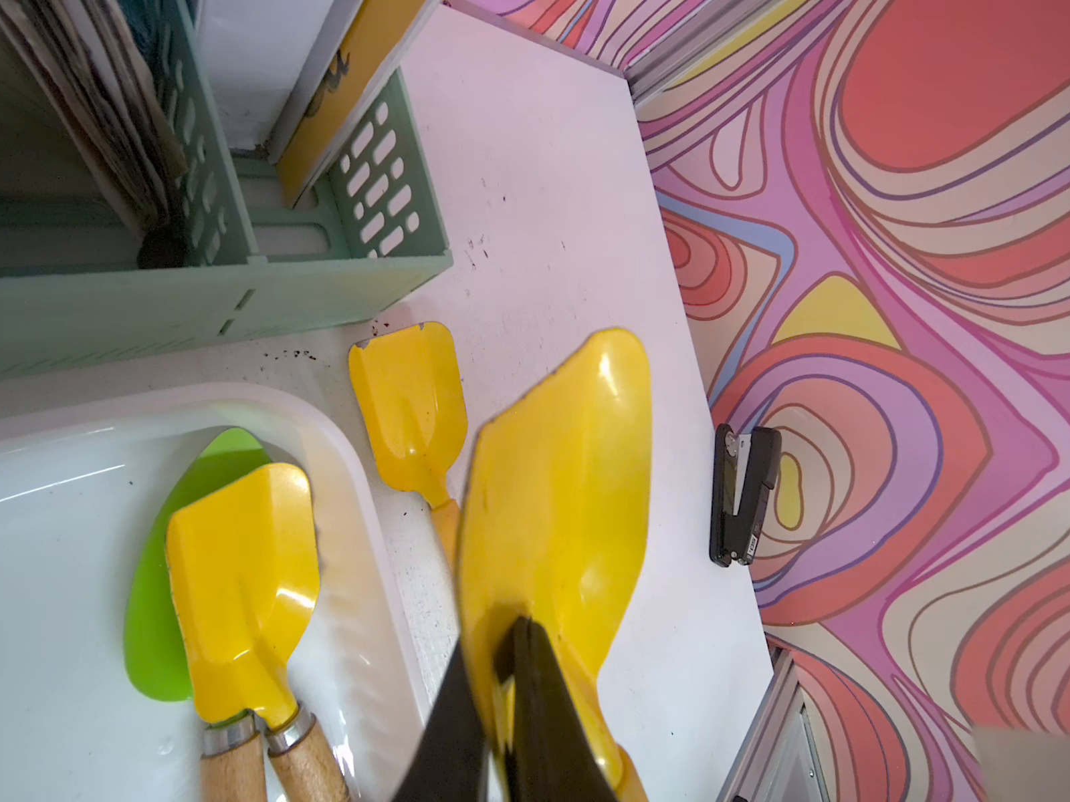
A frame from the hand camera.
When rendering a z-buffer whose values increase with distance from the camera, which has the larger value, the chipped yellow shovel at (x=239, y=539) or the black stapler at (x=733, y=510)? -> The black stapler
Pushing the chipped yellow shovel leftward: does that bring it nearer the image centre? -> No
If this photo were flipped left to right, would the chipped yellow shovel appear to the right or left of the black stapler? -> Right
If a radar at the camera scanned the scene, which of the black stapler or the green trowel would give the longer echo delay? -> The black stapler
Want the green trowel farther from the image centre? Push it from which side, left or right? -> Right
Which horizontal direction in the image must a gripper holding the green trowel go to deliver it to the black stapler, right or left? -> Right
